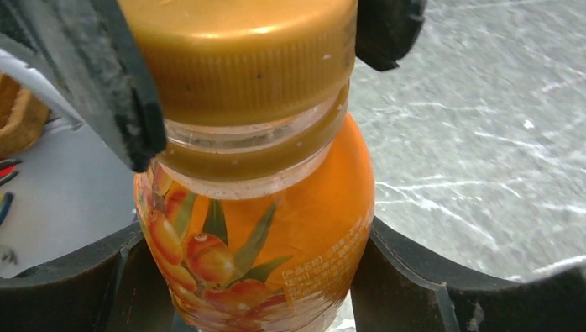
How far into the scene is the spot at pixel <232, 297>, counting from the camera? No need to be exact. Roughly 3 inches.
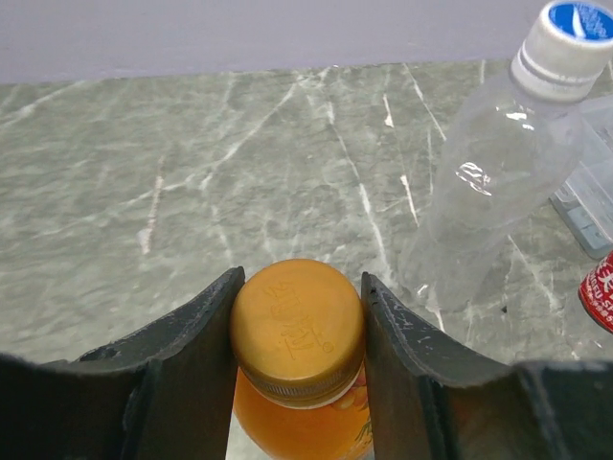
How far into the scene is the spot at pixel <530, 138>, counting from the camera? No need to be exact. Roughly 7 inches.
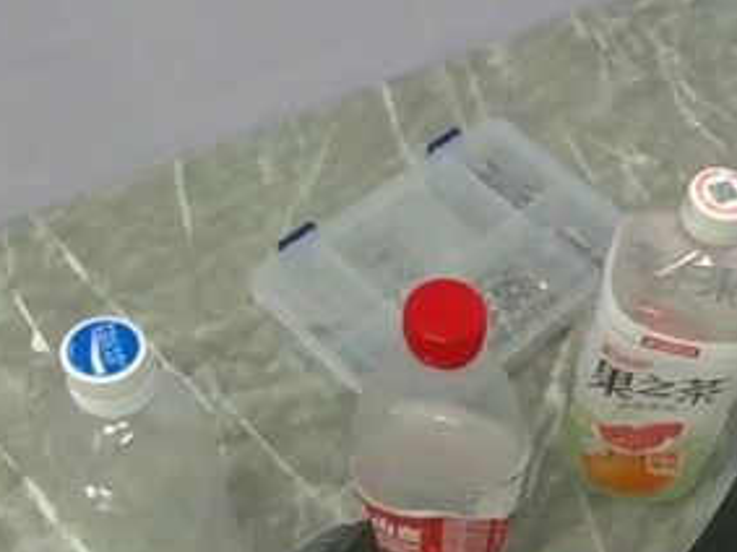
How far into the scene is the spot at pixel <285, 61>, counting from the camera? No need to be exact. Roughly 30 inches.
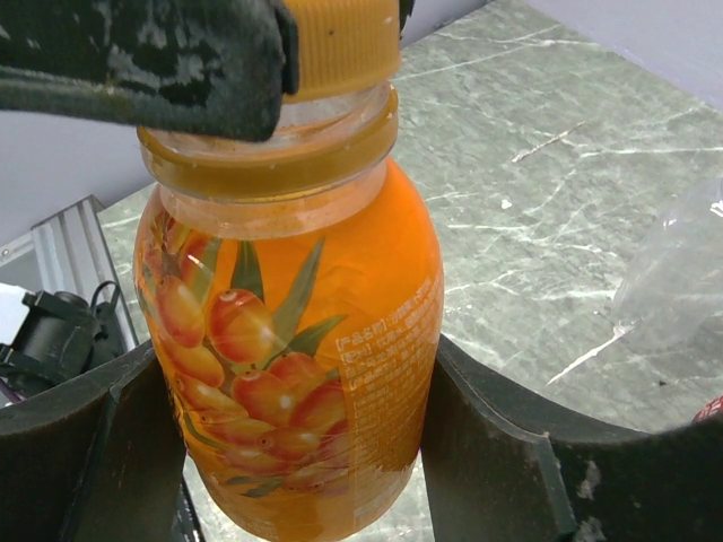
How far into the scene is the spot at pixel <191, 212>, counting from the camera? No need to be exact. Roughly 3 inches.
